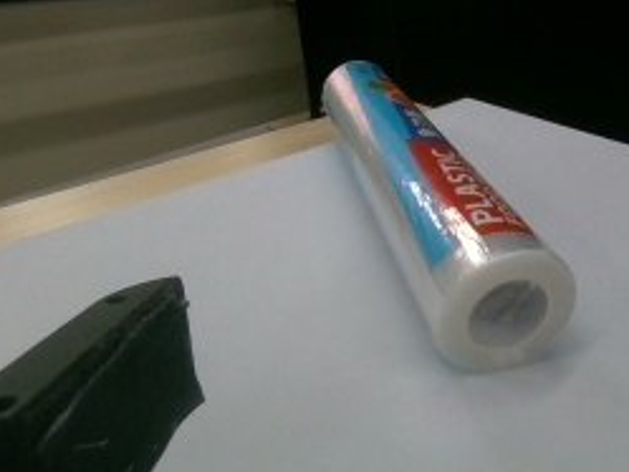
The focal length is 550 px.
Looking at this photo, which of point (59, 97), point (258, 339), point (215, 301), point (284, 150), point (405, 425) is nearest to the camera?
point (405, 425)

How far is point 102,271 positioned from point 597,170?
33.1 centimetres

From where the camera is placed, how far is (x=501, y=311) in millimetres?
206

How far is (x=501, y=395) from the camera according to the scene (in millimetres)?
208

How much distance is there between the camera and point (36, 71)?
135.9cm

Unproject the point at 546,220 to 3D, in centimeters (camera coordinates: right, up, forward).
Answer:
(14.3, 1.0, 32.2)

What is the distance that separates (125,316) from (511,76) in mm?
944

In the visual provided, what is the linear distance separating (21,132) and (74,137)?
0.11 m

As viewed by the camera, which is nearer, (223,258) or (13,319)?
(13,319)

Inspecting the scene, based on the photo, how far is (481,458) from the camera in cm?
18.5

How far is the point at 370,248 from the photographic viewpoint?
12.19 inches

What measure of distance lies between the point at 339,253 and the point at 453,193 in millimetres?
88

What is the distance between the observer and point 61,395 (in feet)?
0.21

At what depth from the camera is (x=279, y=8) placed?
1623 mm

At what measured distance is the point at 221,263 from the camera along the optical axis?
307mm

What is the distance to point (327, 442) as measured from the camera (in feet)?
0.65

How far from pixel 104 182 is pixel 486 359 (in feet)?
1.13

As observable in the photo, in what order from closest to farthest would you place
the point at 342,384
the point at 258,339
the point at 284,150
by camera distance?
the point at 342,384, the point at 258,339, the point at 284,150

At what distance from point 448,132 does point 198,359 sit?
0.985 ft

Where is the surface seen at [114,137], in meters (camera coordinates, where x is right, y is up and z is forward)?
(-0.500, 0.250, 1.510)

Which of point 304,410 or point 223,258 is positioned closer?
point 304,410

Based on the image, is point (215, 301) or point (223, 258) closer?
point (215, 301)

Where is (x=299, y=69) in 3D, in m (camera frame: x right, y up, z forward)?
(-0.039, 0.513, 1.742)
